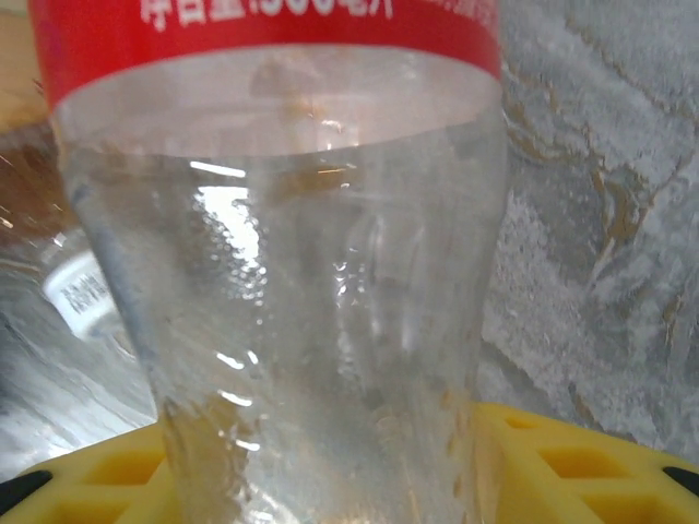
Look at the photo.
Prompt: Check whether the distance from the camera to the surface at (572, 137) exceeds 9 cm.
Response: yes

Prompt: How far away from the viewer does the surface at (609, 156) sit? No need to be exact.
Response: 16 cm

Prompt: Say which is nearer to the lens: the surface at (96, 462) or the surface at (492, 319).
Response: the surface at (96, 462)

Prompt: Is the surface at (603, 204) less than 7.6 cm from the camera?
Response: no

